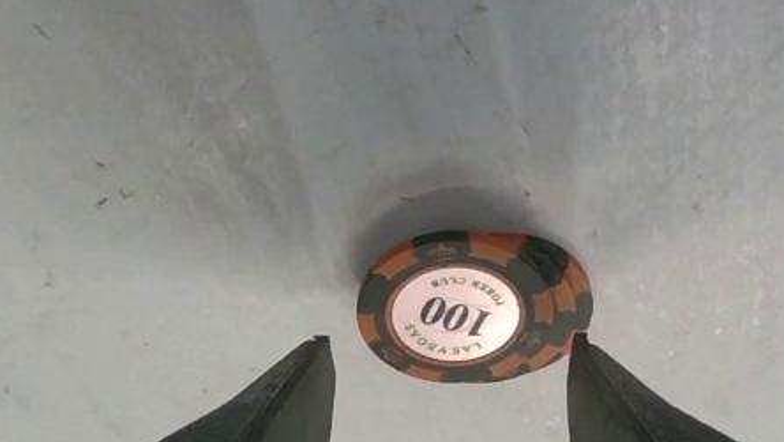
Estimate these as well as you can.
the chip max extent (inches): 2
